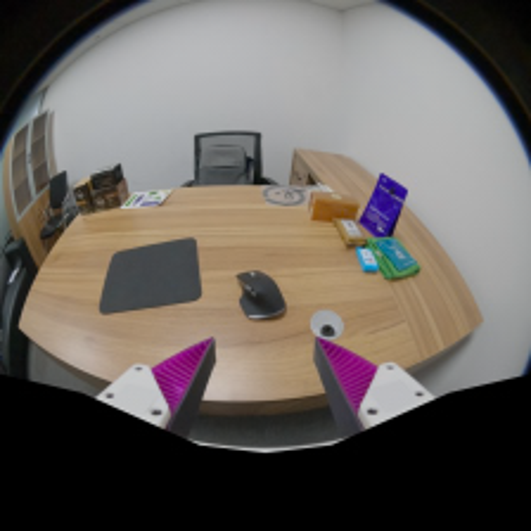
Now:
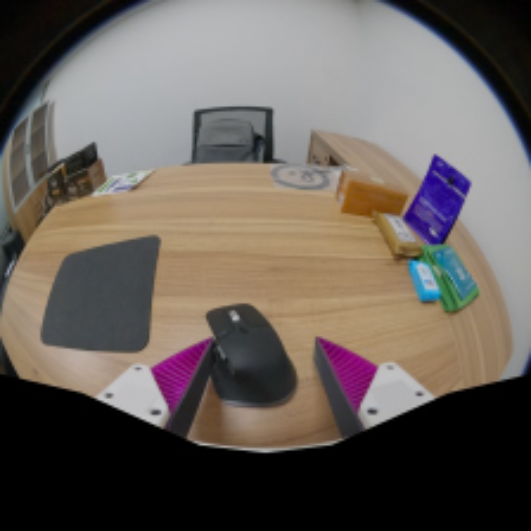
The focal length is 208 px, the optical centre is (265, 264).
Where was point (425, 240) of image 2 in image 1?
[372, 234]
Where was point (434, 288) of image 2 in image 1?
[373, 262]
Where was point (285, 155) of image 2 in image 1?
[271, 173]
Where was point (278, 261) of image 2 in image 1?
[271, 250]
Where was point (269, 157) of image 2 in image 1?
[258, 176]
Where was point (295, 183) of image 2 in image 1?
[280, 201]
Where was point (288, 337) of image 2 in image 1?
[279, 287]
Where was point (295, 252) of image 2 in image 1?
[281, 245]
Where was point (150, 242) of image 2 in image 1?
[189, 242]
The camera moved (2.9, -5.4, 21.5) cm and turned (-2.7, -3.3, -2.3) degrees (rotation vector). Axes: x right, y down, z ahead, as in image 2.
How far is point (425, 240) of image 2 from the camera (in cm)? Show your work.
Match in image 1: (372, 234)
Lens distortion: too large to triangulate
Estimated depth ≈ 37.1 cm
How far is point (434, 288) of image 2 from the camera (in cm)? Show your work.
Match in image 1: (373, 262)
Lens distortion: too large to triangulate
Estimated depth ≈ 25.3 cm
